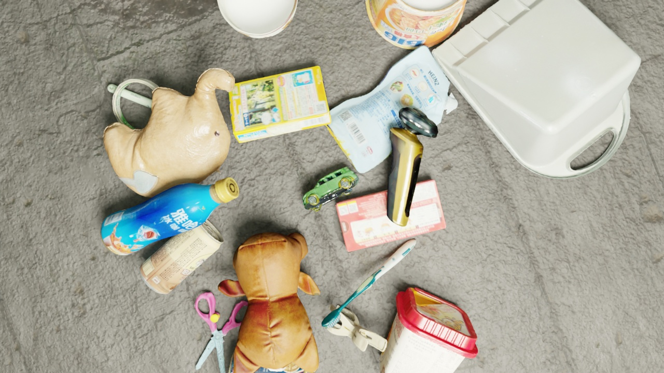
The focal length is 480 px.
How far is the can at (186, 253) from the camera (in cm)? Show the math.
Edge pixels: (147, 286), (214, 225)
True size ≈ 13.2 cm
Size in the image = √((214 − 147)² + (286 − 225)²) = 91 px
Depth = focal length × true size ÷ size in the image = 480 × 13.2 ÷ 91 = 69.6 cm
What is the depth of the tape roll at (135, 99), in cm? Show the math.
Edge pixels: (150, 80), (118, 121)
True size ≈ 7.7 cm
Size in the image = √((150 − 118)² + (121 − 80)²) = 52 px
Depth = focal length × true size ÷ size in the image = 480 × 7.7 ÷ 52 = 71.1 cm
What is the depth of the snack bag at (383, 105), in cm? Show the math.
Edge pixels: (340, 147), (444, 73)
True size ≈ 18.9 cm
Size in the image = √((444 − 340)² + (147 − 73)²) = 128 px
Depth = focal length × true size ÷ size in the image = 480 × 18.9 ÷ 128 = 70.9 cm
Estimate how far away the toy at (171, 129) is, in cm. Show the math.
Edge pixels: (103, 133), (230, 133)
True size ≈ 17.8 cm
Size in the image = 230 − 103 = 127 px
Depth = focal length × true size ÷ size in the image = 480 × 17.8 ÷ 127 = 67.3 cm
